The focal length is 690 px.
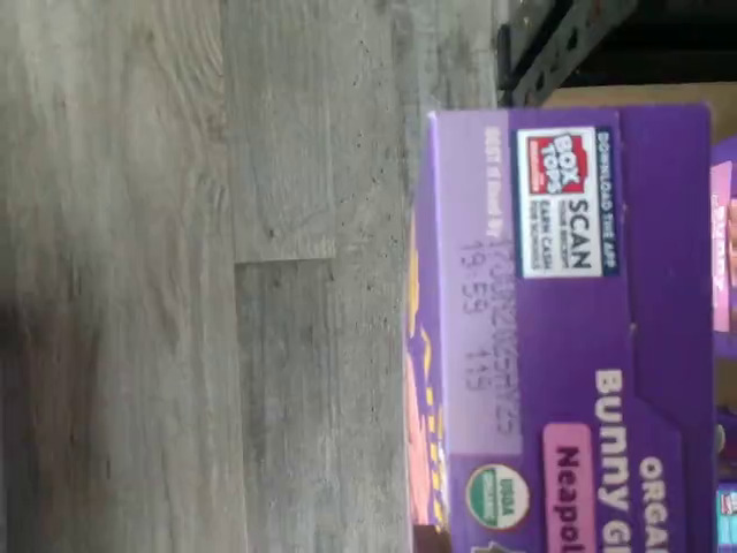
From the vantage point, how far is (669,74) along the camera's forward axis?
1.626ft

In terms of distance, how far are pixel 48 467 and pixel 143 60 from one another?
34.5cm

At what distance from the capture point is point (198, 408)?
22.72 inches

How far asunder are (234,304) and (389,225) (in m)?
0.146

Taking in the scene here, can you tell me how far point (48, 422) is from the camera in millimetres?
576

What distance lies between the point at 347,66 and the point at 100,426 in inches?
14.28

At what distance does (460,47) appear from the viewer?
58.9 cm

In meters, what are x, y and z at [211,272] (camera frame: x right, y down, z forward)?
(-0.140, -0.014, 0.581)

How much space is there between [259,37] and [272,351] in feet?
0.865

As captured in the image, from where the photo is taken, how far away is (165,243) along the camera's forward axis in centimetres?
58.1

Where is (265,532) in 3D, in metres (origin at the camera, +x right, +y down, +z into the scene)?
(-0.093, 0.201, 0.575)

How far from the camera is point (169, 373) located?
1.895 ft

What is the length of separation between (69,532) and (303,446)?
20.3 cm

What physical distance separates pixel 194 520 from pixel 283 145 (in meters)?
0.319

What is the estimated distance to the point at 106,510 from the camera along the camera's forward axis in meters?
0.574

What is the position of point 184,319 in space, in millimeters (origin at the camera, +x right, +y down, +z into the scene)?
(-161, 26, 579)

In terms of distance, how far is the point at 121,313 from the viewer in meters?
0.579

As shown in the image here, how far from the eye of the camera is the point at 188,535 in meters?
0.574
